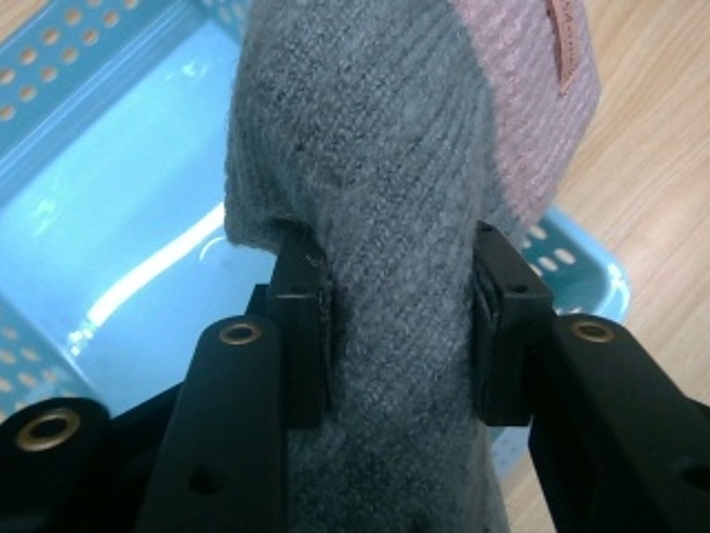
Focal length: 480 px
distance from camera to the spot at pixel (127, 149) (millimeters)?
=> about 275 millimeters
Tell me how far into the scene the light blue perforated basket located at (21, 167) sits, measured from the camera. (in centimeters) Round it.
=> about 27 centimeters
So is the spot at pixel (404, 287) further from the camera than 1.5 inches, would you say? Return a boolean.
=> true
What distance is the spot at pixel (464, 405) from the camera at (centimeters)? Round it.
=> about 9 centimeters
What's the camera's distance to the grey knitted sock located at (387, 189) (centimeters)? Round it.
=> about 8 centimeters
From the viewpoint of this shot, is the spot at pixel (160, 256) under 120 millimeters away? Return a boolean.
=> false
